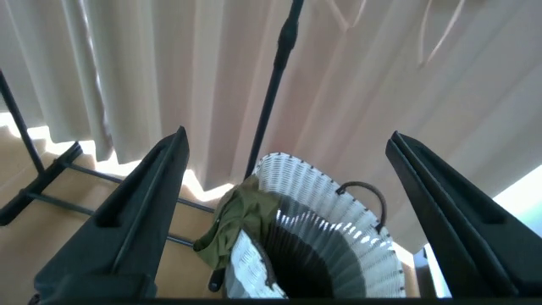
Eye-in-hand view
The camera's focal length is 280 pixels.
Query: Give me the range from the camera to the spot at pixel (461, 157). Use centimeters. Roughly is fine. Return JSON.
Result: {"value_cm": 88}
Query: Give me the range from the camera to the spot at pixel (14, 127). Use centimeters. Roughly is fine. Return JSON.
Result: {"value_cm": 106}
Query: Give me the range from the camera to the spot at pixel (323, 73). Use centimeters. Roughly is fine. Return JSON.
Result: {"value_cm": 79}
